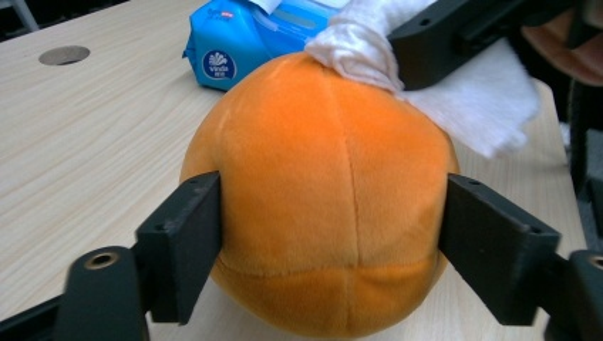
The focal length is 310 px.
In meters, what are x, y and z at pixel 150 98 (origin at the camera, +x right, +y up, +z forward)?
(-0.146, 0.070, 0.297)

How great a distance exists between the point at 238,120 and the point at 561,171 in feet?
0.970

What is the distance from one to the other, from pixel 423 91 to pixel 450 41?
0.017m

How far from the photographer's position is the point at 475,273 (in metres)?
0.079

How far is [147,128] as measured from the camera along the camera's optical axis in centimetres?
26.7

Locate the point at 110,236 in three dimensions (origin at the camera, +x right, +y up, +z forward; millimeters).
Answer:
(-120, -41, 192)

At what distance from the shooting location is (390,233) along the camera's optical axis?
7.9cm

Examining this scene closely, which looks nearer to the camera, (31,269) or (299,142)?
(299,142)

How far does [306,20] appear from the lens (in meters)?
0.294

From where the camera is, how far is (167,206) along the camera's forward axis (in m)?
0.071

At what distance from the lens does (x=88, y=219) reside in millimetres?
200

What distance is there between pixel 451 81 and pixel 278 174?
0.071 metres

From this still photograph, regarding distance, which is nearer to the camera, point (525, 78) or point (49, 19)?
point (525, 78)

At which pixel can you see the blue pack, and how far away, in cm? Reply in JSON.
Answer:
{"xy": [249, 34], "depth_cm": 26.7}

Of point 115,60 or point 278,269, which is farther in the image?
point 115,60

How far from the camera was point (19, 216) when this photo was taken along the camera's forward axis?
0.652ft

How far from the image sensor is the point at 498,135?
103 millimetres

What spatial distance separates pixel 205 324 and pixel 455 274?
147 millimetres
